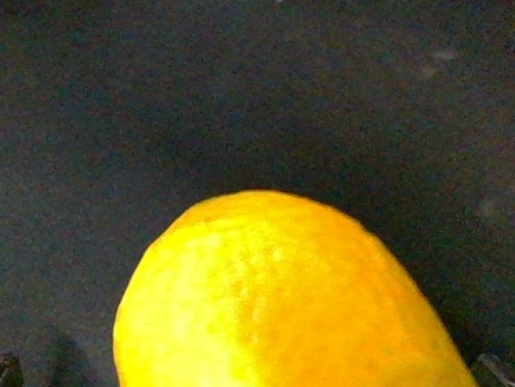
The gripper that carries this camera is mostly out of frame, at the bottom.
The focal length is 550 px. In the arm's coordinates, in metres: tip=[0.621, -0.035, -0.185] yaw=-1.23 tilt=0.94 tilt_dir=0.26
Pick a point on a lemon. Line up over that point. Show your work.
Lemon: at (307, 384)
Going straight down, the gripper lands at: (239, 374)
Error right in the image ≈ 0.004 m
Error up in the image ≈ -0.007 m
Image right, in the arm's axes = (cos(yaw), sin(yaw)) = (cos(-1.23), sin(-1.23)) = (0.334, -0.942)
Image up, in the arm's axes = (-sin(yaw), cos(yaw)) = (0.942, 0.334)
Move = error right × image right + error up × image up = 0.004 × (0.334, -0.942) + (-0.007) × (0.942, 0.334) = (-0.005, -0.006) m
Target = tip + move = (0.621, -0.035) + (-0.005, -0.006) = (0.616, -0.041) m
Length of the move = √((-0.005)² + (-0.006)²) = 0.008 m
Lined up before moving (within 0.02 m)? 0.008 < 0.02, so yes
